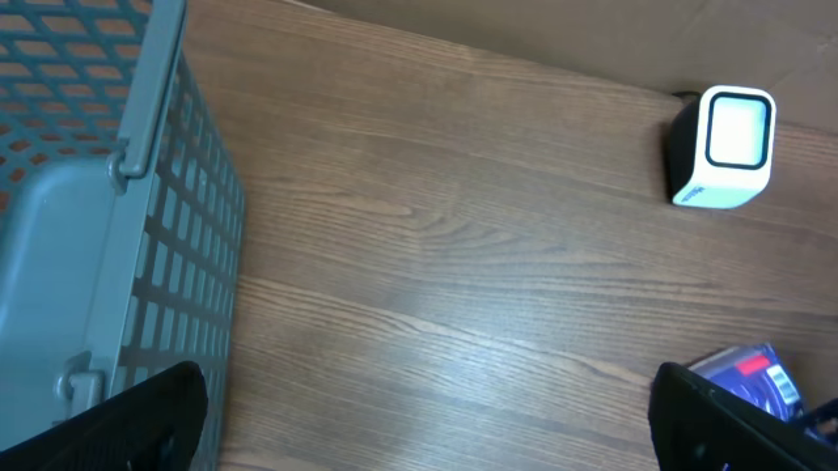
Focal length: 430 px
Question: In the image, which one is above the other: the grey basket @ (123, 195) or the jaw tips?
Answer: the grey basket @ (123, 195)

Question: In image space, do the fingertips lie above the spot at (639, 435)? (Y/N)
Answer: Y

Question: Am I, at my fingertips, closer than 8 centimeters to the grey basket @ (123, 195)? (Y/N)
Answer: N

